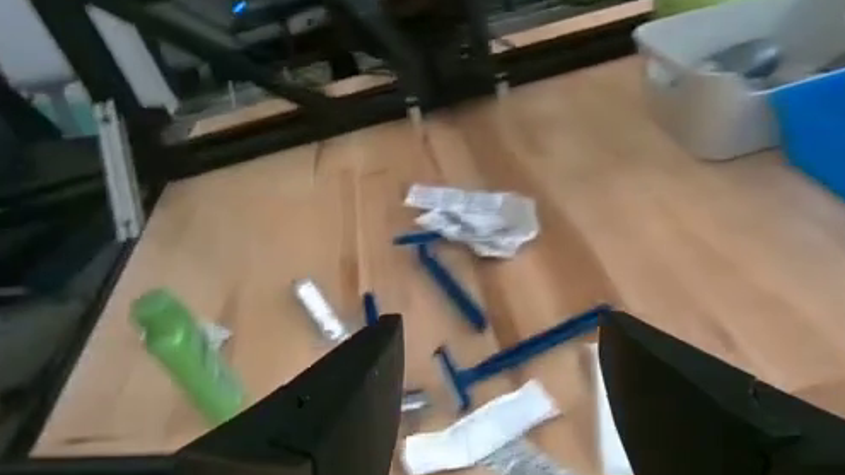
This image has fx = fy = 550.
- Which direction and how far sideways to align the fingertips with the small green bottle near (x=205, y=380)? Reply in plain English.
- In the left-right direction, the small green bottle near (x=205, y=380) is displaced from the claw by 15.6 cm to the left.
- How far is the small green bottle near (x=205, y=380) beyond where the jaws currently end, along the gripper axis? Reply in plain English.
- Measured along the approach axis, the fingertips are short of the small green bottle near (x=205, y=380) by 17.2 cm.
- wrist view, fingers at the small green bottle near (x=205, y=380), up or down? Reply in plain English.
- In the wrist camera image, pointing straight at the small green bottle near (x=205, y=380) requires the gripper to move down.
